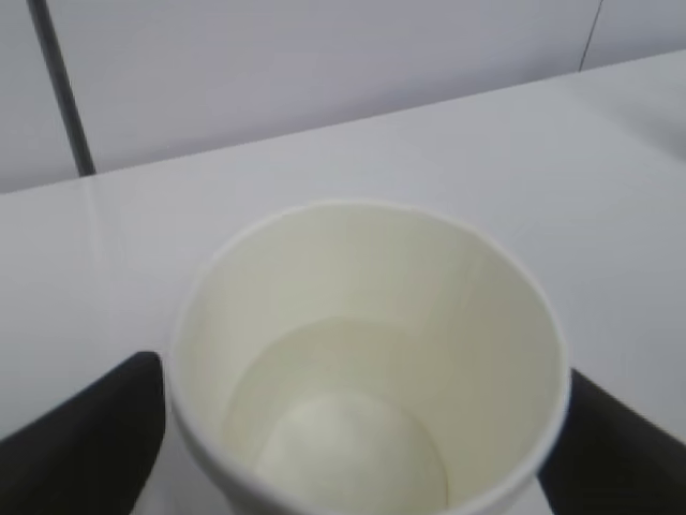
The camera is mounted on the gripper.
Tell me how far into the scene the point at column 272, row 307 sits, measured from the camera. Give it in cm. Roughly is fine. Tell me briefly.
Answer:
14 cm, roughly.
Would you say the point at column 576, row 216 sits under 50 cm away from the camera?
Answer:
yes
Which one is deeper in the image, the point at column 267, row 137 or the point at column 138, row 407? Answer in a sentence.
Answer:
The point at column 267, row 137 is further.
Give me the range from the camera to the point at column 93, row 297. Give it in cm. Roughly is fine. Answer in a sentence.
Answer:
It's about 21 cm away.
The point at column 679, row 351 nearer to the lens than the point at column 599, row 480?
Answer:
no
